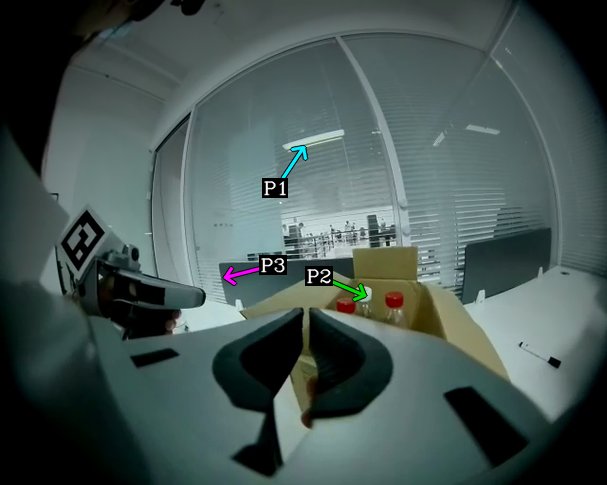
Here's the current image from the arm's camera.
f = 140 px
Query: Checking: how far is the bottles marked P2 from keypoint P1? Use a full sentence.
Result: Taking depth into account, the bottles marked P2 and keypoint P1 are 62.8 cm apart.
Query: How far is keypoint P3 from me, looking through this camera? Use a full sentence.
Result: Keypoint P3 is at a depth of 69.1 cm.
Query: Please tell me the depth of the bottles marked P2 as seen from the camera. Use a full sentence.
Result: The depth at the bottles marked P2 is 25.1 cm.
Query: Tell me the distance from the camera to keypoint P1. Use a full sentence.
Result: From the viewpoint of this photo, keypoint P1 is 58.3 cm away.
